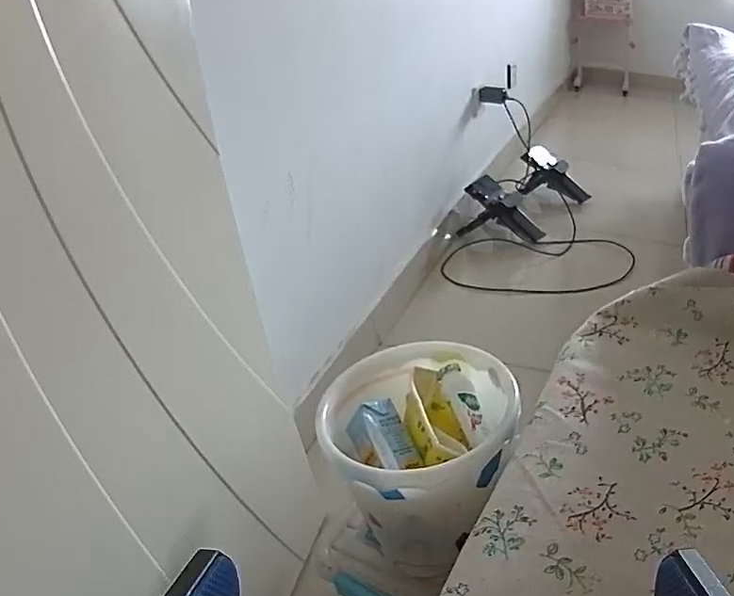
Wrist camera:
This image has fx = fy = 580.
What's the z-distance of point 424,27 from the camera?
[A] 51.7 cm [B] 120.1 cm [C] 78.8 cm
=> [B]
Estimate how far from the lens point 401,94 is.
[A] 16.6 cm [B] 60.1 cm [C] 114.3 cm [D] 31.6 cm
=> [C]
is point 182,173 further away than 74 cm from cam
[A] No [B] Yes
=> [A]
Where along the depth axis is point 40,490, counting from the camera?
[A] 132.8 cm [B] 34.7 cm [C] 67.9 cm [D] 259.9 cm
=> [B]
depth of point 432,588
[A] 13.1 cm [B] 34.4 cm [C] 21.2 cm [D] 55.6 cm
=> [D]
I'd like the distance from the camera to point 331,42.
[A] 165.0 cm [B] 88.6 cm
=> [B]
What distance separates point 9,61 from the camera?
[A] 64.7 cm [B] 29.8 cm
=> [B]
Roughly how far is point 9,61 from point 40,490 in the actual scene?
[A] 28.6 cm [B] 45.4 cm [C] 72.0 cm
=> [A]
